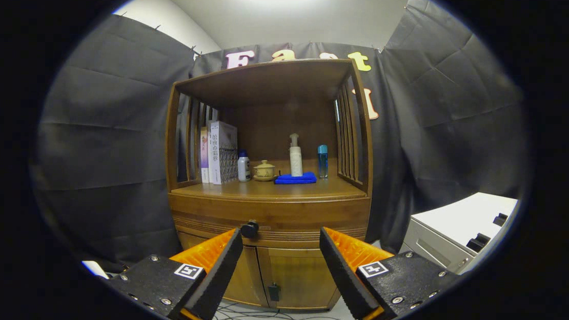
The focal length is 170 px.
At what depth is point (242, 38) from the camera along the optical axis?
178.5 cm

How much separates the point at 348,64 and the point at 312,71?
104 millimetres

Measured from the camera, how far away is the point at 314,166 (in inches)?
27.59

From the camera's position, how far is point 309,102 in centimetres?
69.7

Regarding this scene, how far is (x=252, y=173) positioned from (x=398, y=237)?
113.9 cm

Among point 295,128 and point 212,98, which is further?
point 295,128

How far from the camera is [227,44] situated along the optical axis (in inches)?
73.68

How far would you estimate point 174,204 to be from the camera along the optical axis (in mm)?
391

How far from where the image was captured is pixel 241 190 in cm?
46.1

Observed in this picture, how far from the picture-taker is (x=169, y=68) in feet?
2.98

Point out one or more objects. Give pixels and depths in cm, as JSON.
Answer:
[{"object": "lidded ceramic jar", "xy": [264, 171], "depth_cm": 59.5}, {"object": "blue cloth", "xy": [289, 179], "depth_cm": 54.8}, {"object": "wooden cabinet", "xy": [269, 209], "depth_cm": 35.9}, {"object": "dark round knob", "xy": [249, 228], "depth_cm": 33.7}, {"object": "pump bottle", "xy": [296, 157], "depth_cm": 62.5}, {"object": "blue bottle", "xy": [323, 160], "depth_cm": 60.5}]

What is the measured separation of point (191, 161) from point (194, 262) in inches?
21.33

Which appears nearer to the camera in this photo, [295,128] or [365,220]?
[365,220]

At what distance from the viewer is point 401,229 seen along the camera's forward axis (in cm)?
88.0

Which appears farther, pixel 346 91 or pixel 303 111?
pixel 303 111

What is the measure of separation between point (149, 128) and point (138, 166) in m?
0.29

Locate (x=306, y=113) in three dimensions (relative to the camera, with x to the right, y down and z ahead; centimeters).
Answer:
(9.6, -23.4, 70.2)

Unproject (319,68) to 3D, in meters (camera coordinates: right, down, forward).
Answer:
(0.096, -0.282, 0.382)
